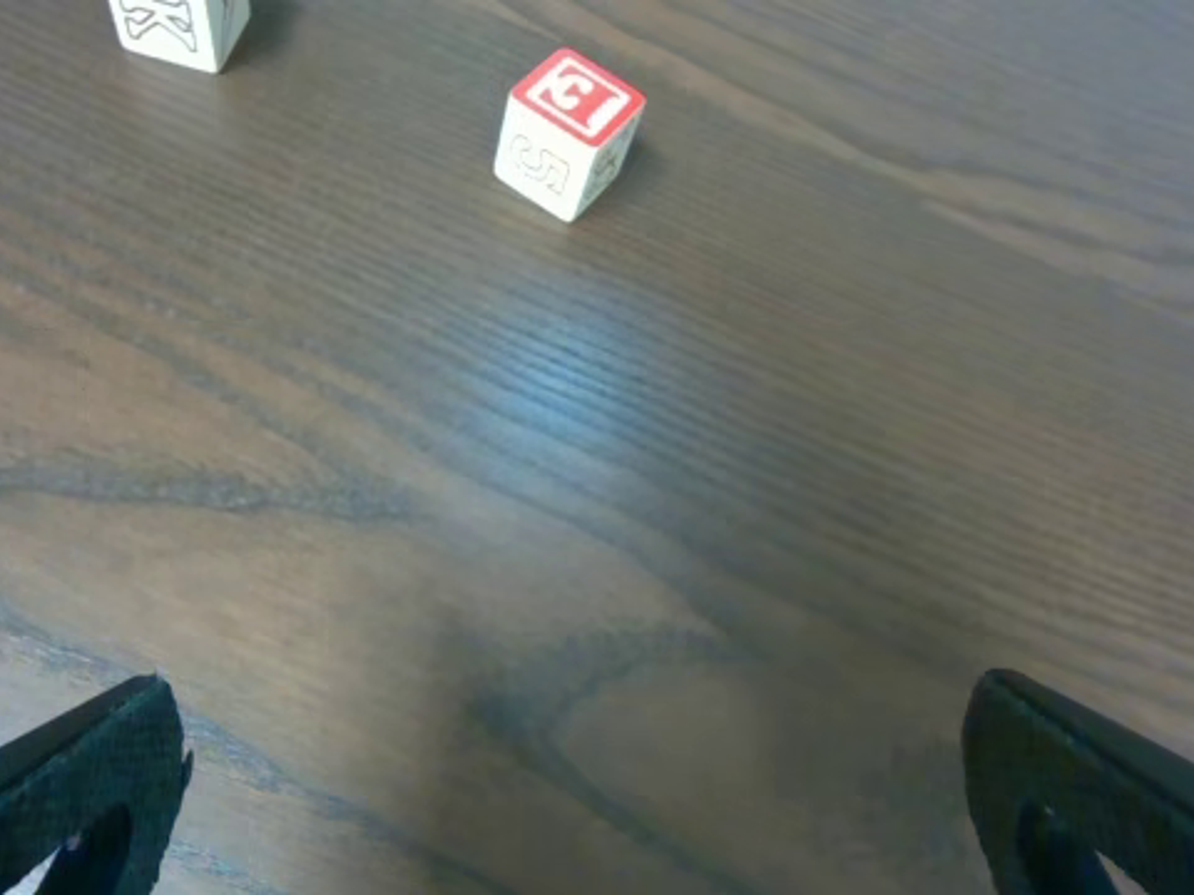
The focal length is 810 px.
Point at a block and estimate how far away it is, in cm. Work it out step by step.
Position in the image: (575, 110)
Endpoints: (524, 195), (605, 70)
Span in the image = sqrt((605 - 524)^2 + (195 - 70)^2) = 149 px
Actual span ≈ 4.1 cm
Distance from the camera = focal length * actual span / span in the image = 810 * 4.1 / 149 = 22.3 cm
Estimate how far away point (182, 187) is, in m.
0.218
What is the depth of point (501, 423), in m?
0.208
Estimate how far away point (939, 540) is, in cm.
22.2
